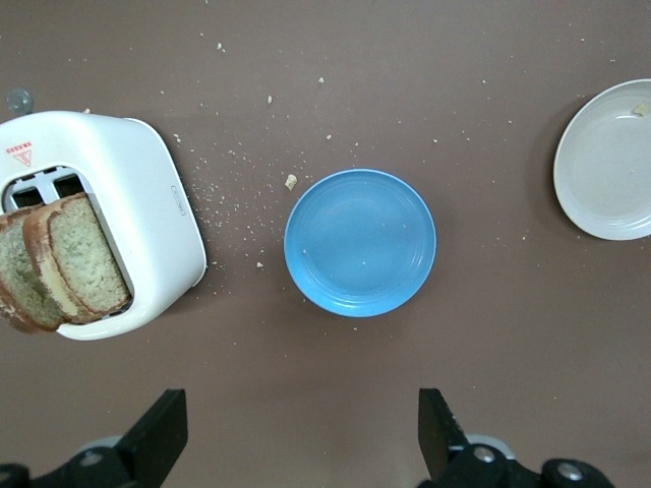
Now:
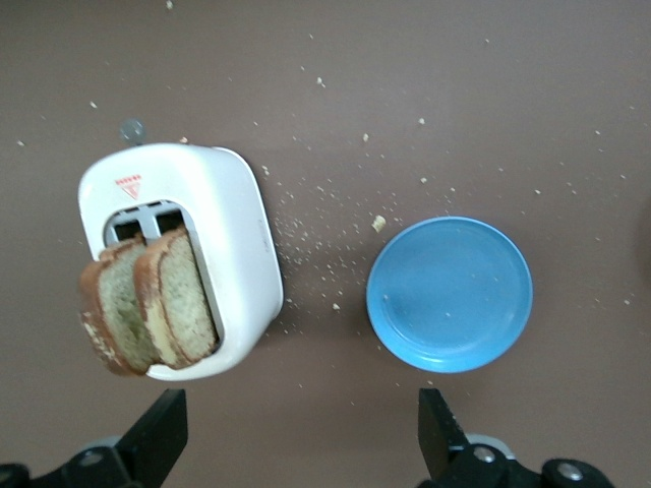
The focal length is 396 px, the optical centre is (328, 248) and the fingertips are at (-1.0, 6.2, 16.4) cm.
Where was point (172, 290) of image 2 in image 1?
[69, 247]
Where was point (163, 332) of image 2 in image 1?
[59, 285]
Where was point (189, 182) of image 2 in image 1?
[83, 147]
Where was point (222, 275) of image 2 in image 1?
[125, 233]
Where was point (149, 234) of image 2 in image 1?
[48, 200]
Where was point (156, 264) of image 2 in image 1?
[45, 222]
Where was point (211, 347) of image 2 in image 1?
[121, 302]
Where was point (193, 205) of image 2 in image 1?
[89, 170]
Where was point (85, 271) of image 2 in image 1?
out of view
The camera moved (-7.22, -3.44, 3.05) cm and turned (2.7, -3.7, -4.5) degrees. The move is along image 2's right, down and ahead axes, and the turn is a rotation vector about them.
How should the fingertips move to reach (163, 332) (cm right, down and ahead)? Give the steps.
Match in image 1: (59, 285)
Lens distortion: small
With the camera's turn undone = (59, 285) rotated by (-2.7, 3.7, 4.5) degrees = (91, 282)
Parallax in x = 91 − 163 = -72 px
Pixels from centre = 91 − 328 = -237 px
Depth = (focal length × move right − pixels from centre × move ahead) ÷ parallax = (396 × (-7.22) − (-237) × 3.05) ÷ (-72) = (-2859.12 − (-722.85)) ÷ (-72) = -2136.27 ÷ (-72) = 29.7 cm
Right of the camera ≈ -12.5 cm
Down from the camera ≈ 6.4 cm
From the fingertips = (right, down, depth) − fingertips = (-12.5, 6.4, 29.7) − (-1.0, 6.2, 16.4) = (-11.5, 0.2, 13.3) cm
Would closing now pinch that exact spot? no
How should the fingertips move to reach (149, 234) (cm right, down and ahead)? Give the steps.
Match in image 1: (48, 200)
Lens distortion: small
With the camera's turn undone = (48, 200) rotated by (-2.7, 3.7, 4.5) degrees = (90, 201)
Parallax in x = 90 − 149 = -59 px
Pixels from centre = 90 − 328 = -238 px
Depth = (focal length × move right − pixels from centre × move ahead) ÷ parallax = (396 × (-7.22) − (-238) × 3.05) ÷ (-59) = (-2859.12 − (-725.9)) ÷ (-59) = -2133.22 ÷ (-59) = 36.2 cm
Right of the camera ≈ -16.5 cm
Down from the camera ≈ -1.3 cm
From the fingertips = (right, down, depth) − fingertips = (-16.5, -1.3, 36.2) − (-1.0, 6.2, 16.4) = (-15.5, -7.5, 19.8) cm
Would closing now pinch that exact spot? no
